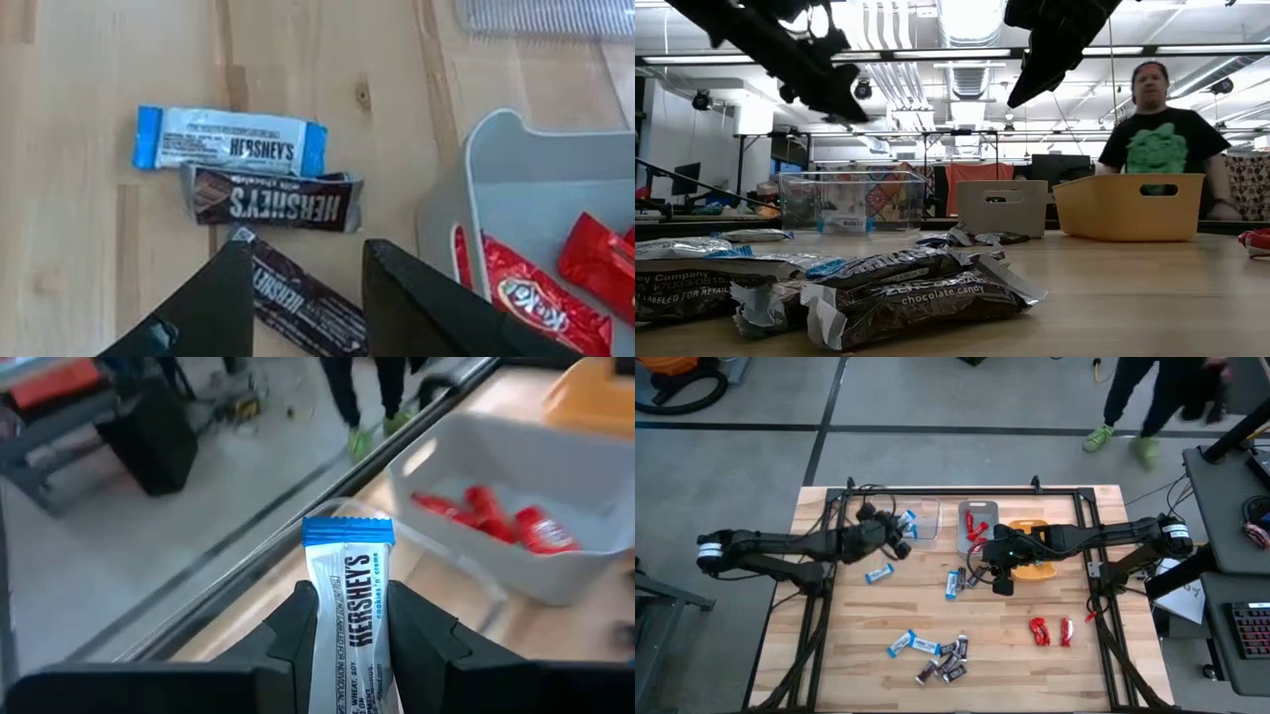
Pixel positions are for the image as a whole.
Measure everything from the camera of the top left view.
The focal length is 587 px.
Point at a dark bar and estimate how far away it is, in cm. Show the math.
Position in the image: (302, 309)
Opposite edges: (280, 332), (316, 281)
Apparent size = sqrt((316 - 280)^2 + (332 - 281)^2) = 62 px
Actual size ≈ 2.8 cm
Depth = focal length * actual size / apparent size = 587 * 2.8 / 62 = 26.5 cm
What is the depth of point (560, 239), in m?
0.287
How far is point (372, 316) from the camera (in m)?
0.098
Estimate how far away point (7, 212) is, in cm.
27.5
